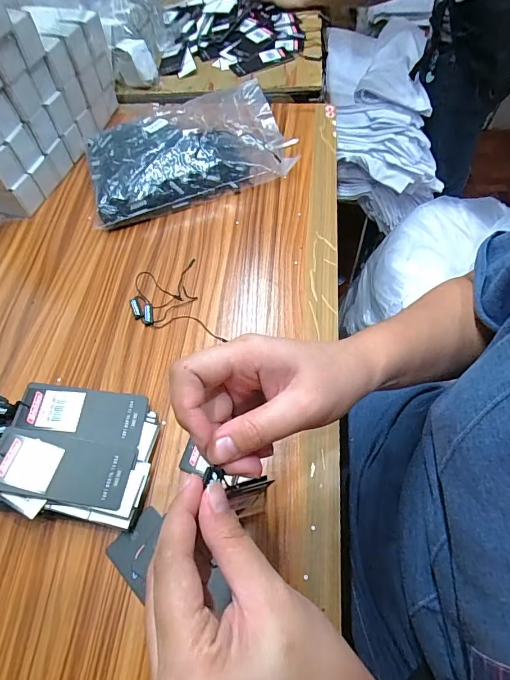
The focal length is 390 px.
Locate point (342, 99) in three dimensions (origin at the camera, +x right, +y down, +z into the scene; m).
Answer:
(0.232, -0.633, 1.026)

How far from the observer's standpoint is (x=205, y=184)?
529 millimetres

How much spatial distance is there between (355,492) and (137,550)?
0.228 m

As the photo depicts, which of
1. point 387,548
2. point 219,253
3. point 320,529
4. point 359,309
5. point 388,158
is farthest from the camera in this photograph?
point 359,309

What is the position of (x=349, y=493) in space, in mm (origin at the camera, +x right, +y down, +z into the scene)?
(103, 167, 423)

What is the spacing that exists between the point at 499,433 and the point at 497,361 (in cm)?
4.5

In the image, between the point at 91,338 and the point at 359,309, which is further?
the point at 359,309

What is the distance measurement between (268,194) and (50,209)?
0.999 feet

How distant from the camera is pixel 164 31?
72.3cm

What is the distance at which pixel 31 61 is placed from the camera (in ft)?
1.571

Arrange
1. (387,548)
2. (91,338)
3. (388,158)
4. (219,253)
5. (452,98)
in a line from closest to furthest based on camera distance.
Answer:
1. (387,548)
2. (91,338)
3. (219,253)
4. (452,98)
5. (388,158)

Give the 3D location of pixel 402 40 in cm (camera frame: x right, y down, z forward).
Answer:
(42.1, -85.3, 111.0)

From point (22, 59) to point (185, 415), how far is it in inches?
20.81

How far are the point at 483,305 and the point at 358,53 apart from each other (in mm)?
1203

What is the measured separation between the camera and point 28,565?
1.055 ft

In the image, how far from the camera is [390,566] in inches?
13.80

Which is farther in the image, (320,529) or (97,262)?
(97,262)

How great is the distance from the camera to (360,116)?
99.4 centimetres

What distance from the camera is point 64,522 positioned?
0.334 metres

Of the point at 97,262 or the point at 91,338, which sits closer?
the point at 91,338

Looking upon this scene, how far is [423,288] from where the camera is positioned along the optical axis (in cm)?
96.2

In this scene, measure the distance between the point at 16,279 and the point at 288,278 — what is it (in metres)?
0.335

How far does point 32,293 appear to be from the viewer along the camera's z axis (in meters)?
0.468
